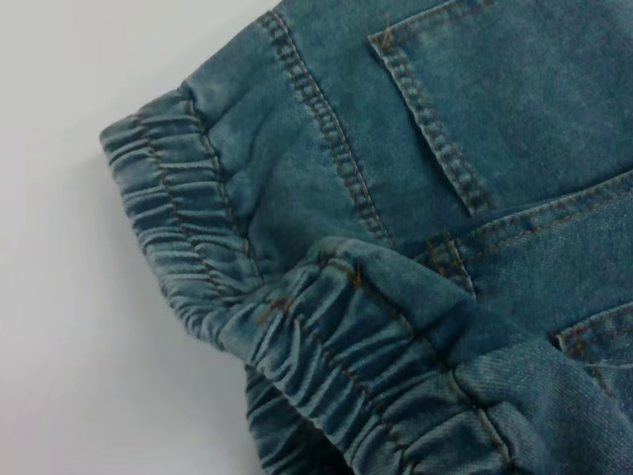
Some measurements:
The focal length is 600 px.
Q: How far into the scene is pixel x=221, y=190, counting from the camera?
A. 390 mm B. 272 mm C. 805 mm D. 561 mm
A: B
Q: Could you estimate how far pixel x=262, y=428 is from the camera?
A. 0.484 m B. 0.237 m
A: B
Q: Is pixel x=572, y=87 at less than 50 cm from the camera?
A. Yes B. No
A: A
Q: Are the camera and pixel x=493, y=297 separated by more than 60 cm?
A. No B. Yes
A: A
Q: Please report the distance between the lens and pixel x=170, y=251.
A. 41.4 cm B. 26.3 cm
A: B
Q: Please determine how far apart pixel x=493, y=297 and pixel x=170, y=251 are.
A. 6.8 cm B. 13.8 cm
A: B
